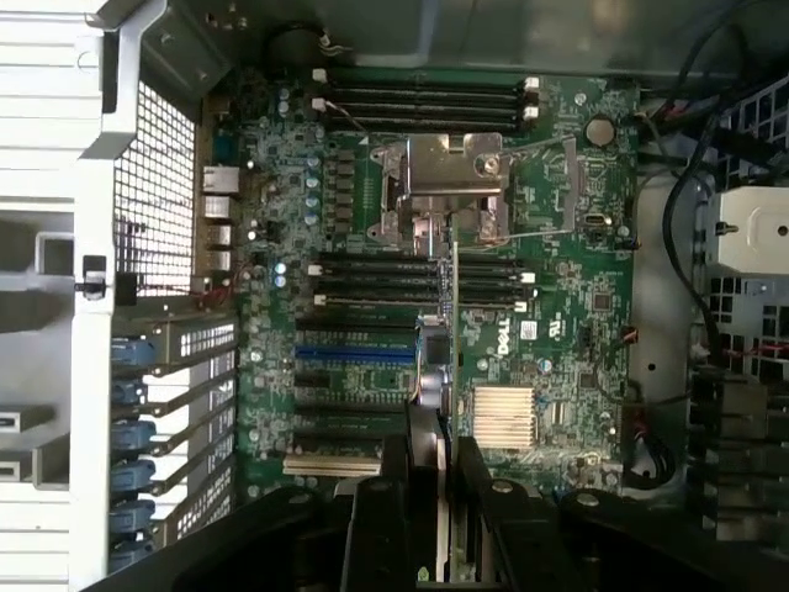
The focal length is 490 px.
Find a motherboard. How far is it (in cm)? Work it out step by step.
Pixel: (486, 302)
Edges: (235, 285), (631, 277)
Size in the image = √((631 − 235)² + (285 − 277)²) = 396 px
Real size ≈ 28.7 cm
Distance = focal length × real size / size in the image = 490 × 28.7 / 396 = 35.5 cm
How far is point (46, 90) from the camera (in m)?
0.373
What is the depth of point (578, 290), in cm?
34.8
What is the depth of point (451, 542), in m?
0.127
